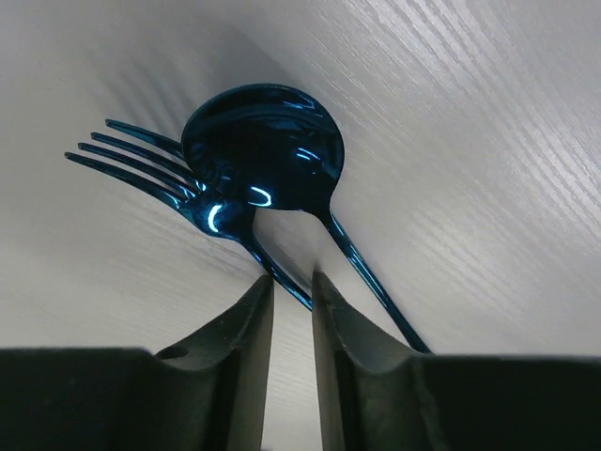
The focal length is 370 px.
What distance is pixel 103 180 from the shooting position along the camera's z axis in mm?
117

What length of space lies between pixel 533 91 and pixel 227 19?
0.087 m

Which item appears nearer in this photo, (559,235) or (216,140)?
(216,140)

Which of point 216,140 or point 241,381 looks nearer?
point 241,381

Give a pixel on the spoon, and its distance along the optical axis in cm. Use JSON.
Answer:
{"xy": [264, 145], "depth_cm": 10.5}

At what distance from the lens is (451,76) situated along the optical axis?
0.101 meters

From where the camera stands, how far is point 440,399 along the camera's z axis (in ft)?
0.104

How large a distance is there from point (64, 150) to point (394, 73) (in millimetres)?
99

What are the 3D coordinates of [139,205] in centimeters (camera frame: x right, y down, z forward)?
(-5.4, -0.8, 12.3)

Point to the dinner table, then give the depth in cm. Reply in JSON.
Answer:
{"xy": [470, 113], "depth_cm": 10.8}

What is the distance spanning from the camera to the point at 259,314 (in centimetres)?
10.6

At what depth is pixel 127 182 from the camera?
11.4cm

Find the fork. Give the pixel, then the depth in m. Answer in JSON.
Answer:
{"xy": [208, 211], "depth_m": 0.120}

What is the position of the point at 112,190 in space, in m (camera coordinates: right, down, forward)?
(-0.061, -0.012, 0.119)

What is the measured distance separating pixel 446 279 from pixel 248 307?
8.8 centimetres

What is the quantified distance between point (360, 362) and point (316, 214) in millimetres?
67

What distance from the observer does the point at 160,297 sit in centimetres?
15.0

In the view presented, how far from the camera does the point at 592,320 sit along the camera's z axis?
0.173 m

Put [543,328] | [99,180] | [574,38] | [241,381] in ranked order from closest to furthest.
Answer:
[241,381] → [574,38] → [99,180] → [543,328]

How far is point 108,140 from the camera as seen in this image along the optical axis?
0.108m
